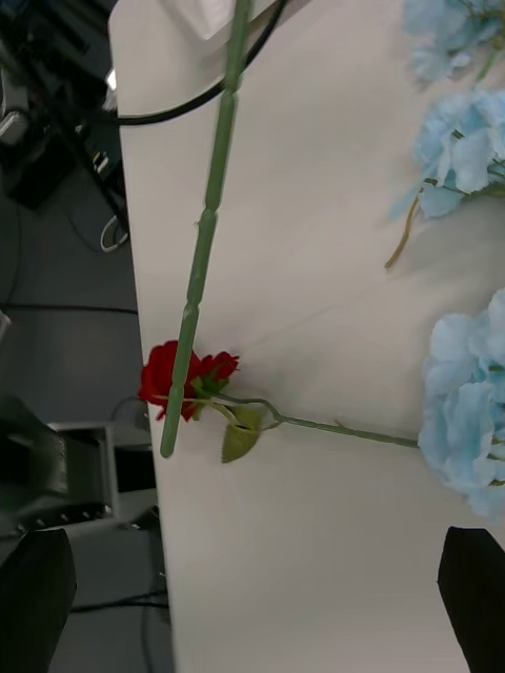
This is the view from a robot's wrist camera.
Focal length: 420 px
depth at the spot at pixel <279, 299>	43.4 cm.
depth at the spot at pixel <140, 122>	68.7 cm.
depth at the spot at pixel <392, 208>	39.2 cm.
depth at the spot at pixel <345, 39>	48.5 cm.
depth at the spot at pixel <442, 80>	40.0 cm.
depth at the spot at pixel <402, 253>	37.4 cm.
